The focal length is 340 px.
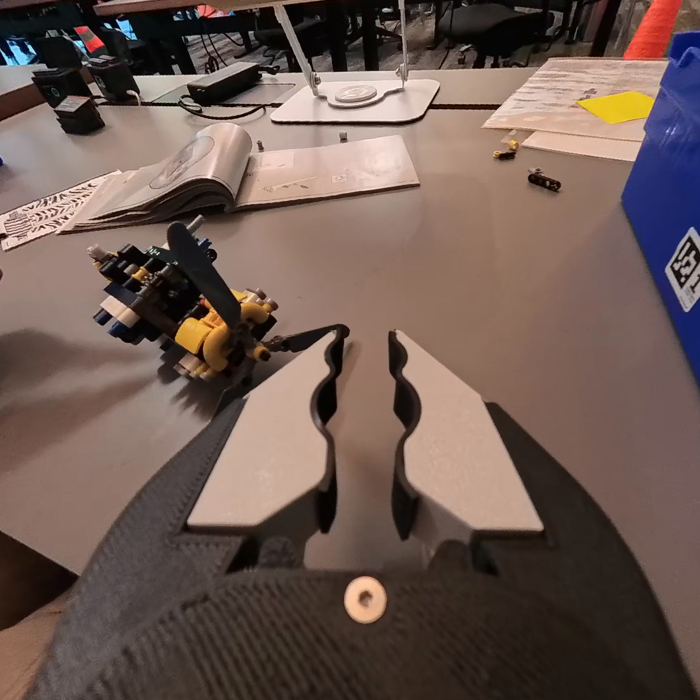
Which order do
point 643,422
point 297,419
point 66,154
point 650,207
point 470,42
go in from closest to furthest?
point 297,419
point 643,422
point 650,207
point 66,154
point 470,42

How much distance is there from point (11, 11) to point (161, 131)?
9.048 feet

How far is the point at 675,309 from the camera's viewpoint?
7.69 inches

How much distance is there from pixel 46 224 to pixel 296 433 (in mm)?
465

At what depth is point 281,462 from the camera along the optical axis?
7.6 centimetres

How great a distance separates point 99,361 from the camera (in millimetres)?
247

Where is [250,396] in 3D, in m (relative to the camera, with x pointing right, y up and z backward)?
(-0.027, -0.013, -0.096)

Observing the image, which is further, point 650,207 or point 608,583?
point 650,207

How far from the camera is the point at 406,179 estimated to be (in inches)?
13.86

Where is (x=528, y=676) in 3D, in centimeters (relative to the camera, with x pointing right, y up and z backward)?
(2.2, -4.1, -4.0)

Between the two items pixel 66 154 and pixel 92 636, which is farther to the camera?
pixel 66 154

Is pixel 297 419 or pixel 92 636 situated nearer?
pixel 92 636

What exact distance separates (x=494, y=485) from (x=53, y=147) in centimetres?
76.8

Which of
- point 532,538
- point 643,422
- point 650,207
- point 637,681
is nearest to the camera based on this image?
point 637,681

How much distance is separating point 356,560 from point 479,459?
102mm

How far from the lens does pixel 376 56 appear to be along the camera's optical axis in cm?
181.2

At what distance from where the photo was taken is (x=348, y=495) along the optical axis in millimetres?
164

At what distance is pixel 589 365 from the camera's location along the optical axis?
18.9cm

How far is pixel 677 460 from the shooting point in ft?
0.49

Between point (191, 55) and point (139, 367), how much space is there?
17.290 ft

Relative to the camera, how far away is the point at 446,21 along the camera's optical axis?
194.8 centimetres

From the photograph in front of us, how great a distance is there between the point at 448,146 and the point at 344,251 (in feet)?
0.70

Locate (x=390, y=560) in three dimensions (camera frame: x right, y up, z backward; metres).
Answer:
(0.018, -0.091, -0.144)
